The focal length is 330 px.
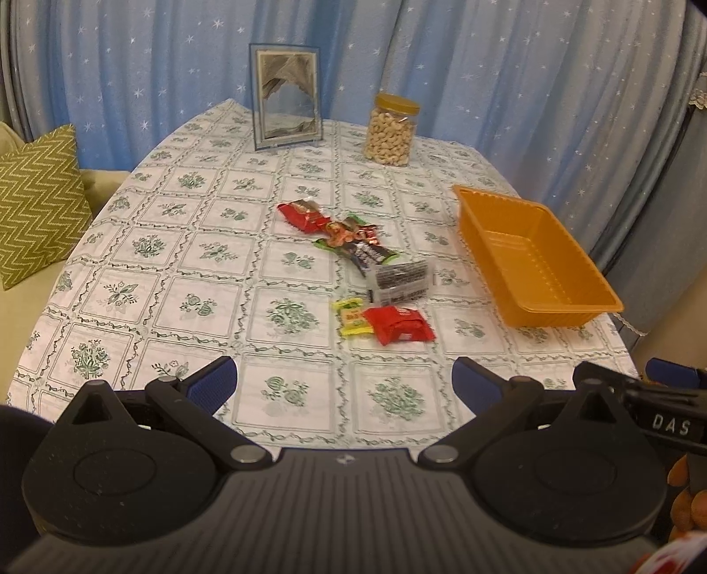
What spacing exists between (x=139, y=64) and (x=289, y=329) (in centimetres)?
94.3

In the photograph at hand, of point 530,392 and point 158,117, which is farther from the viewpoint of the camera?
point 158,117

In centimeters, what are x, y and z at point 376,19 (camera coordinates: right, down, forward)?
(8.1, -66.3, 64.8)

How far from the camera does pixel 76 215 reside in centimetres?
70.7

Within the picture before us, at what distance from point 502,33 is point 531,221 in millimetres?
607

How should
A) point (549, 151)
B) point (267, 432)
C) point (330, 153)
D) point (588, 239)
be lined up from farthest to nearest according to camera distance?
point (588, 239) → point (549, 151) → point (330, 153) → point (267, 432)

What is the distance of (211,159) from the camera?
0.555 metres

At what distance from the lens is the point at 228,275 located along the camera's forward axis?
0.361m

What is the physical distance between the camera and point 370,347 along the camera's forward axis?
324 millimetres

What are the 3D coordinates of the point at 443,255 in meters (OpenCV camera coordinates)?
(0.142, -0.034, 0.461)

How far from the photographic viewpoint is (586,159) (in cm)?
100.1

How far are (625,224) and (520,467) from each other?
1.556 metres

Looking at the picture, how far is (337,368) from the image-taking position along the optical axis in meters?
0.300

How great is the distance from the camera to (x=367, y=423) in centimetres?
26.4

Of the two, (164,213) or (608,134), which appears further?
(608,134)

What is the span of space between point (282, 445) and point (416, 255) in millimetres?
309

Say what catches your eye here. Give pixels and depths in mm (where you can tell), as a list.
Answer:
- green zigzag-patterned cushion (39, 199)
- red-and-brown foil wrapper (349, 232): 412 mm

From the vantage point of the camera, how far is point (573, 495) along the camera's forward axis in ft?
0.128
